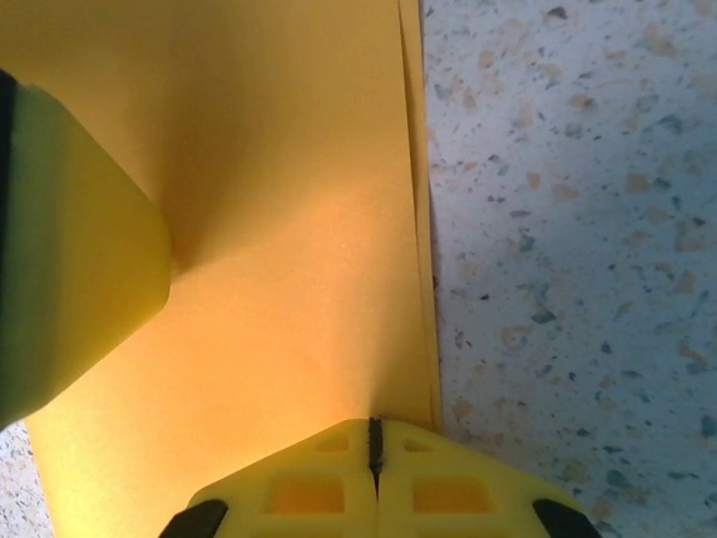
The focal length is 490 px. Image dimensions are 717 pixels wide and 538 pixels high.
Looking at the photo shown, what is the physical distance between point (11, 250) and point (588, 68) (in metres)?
0.071

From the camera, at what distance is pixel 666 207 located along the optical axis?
6.3 cm

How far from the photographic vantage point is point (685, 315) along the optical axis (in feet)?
0.213

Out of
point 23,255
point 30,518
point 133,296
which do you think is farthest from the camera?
point 30,518

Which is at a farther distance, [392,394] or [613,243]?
[392,394]

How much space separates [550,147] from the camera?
68 millimetres

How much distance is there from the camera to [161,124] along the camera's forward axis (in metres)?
0.093

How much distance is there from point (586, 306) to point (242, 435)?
0.239 ft

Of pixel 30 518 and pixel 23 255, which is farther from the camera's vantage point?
pixel 30 518

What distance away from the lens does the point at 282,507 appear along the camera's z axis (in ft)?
0.238

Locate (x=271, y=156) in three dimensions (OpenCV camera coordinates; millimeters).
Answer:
(-15, -19, 85)

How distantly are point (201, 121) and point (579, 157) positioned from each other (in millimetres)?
64

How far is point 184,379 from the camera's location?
0.346ft

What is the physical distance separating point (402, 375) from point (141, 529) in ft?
0.294

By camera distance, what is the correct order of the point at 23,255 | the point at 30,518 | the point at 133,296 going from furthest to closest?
the point at 30,518
the point at 133,296
the point at 23,255

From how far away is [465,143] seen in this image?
7.3 cm

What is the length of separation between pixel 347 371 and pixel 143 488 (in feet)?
0.228

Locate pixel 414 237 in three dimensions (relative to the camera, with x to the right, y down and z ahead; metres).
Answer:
(0.009, -0.005, 0.080)

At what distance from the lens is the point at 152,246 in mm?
82

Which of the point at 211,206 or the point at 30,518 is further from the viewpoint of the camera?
the point at 30,518

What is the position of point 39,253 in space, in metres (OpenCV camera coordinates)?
(-0.034, -0.002, 0.053)

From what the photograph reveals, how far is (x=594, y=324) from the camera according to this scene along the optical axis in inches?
2.78

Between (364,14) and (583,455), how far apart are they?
0.253ft
